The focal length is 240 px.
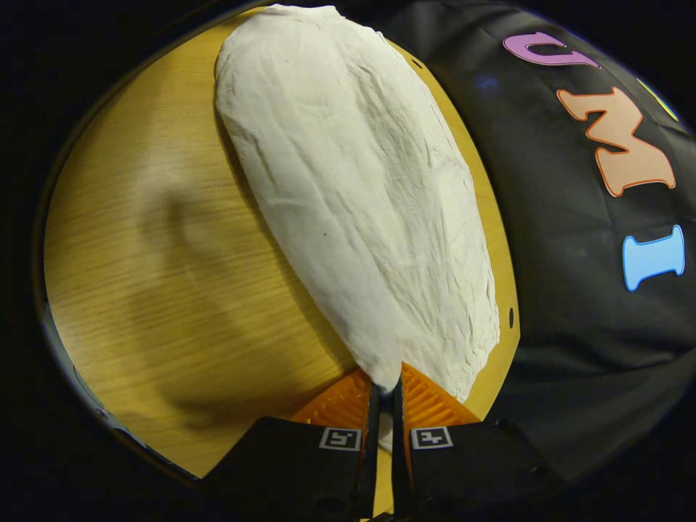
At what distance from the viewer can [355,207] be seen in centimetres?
12.7

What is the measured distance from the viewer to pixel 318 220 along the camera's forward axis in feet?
0.355

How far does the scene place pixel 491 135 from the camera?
0.511 meters

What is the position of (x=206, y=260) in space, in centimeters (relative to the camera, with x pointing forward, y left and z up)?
(8.0, 5.7, 0.1)

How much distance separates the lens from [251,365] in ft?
0.276

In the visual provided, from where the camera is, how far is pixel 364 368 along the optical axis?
0.107 metres

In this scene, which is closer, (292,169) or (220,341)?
(220,341)

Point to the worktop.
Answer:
(158, 275)

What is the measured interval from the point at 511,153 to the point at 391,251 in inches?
25.59

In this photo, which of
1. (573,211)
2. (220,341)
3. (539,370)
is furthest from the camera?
(539,370)

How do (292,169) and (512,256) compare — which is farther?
(512,256)

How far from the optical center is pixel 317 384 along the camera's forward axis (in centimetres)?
10.1

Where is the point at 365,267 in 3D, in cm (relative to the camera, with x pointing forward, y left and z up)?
(12.2, -0.9, -0.4)

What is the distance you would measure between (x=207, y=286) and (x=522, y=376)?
830mm

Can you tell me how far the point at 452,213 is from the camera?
23.4 centimetres

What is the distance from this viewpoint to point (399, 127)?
0.156m

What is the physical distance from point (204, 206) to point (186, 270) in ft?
0.098

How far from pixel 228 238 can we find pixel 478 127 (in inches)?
31.03
